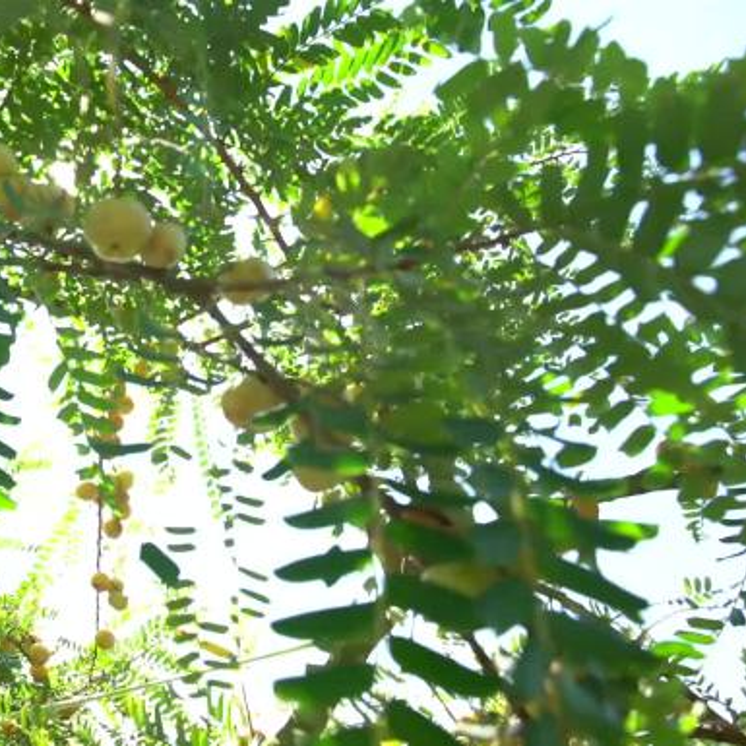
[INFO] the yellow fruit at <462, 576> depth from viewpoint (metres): 0.500
